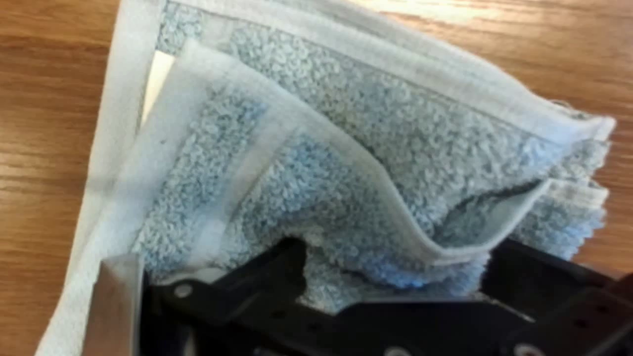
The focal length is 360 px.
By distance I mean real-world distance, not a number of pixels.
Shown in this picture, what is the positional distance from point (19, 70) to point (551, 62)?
0.175 metres

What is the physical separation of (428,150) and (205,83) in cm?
7.5

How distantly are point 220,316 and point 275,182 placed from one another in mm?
51

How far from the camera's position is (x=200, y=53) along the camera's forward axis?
11.6cm

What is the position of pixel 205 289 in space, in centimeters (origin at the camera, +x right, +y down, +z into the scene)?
(-2.9, 2.8, 9.3)

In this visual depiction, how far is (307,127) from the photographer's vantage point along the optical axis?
0.119 metres

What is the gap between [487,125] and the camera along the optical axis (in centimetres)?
11.5

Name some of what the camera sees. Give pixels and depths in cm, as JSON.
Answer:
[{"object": "towel", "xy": [336, 148], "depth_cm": 12.0}]

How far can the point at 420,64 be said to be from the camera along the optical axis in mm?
115

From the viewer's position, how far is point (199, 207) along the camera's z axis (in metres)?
0.126

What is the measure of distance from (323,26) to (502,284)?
10.2cm

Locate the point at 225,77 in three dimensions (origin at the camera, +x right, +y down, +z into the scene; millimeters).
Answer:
(-29, -32, 116)

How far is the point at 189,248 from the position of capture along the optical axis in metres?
0.127

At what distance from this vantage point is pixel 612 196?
5.29 inches

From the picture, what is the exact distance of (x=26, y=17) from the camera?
11.4 centimetres
